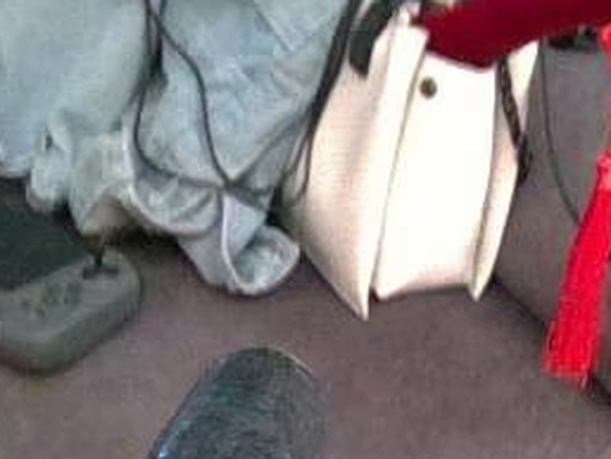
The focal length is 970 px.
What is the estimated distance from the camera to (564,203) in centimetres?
57.8

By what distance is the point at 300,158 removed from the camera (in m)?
0.660

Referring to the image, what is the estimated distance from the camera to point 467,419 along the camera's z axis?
552mm

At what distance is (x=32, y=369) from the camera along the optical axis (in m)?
0.559

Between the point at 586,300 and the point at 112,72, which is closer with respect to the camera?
the point at 586,300

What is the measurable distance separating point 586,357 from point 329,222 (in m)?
0.214

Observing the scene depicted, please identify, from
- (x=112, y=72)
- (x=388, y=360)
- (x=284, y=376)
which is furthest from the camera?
(x=112, y=72)

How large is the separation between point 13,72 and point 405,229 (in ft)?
1.072

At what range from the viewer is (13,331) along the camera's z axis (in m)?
0.552

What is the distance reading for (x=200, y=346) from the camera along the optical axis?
0.585m

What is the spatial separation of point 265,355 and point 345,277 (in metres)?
0.531

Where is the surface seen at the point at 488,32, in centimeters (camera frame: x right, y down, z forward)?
(9.7, -10.3, 51.1)

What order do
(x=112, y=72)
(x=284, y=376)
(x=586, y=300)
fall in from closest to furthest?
(x=284, y=376)
(x=586, y=300)
(x=112, y=72)

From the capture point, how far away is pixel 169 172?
2.117 feet

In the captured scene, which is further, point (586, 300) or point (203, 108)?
point (203, 108)

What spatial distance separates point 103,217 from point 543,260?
280 mm

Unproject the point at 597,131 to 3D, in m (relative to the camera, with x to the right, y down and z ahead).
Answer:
(0.182, -0.061, 0.591)

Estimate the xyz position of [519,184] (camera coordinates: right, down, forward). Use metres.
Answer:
(0.138, -0.029, 0.615)

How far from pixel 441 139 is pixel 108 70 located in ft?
0.865

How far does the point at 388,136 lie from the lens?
0.581 meters

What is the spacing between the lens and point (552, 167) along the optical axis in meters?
0.580

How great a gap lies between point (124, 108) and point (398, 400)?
29.8 centimetres
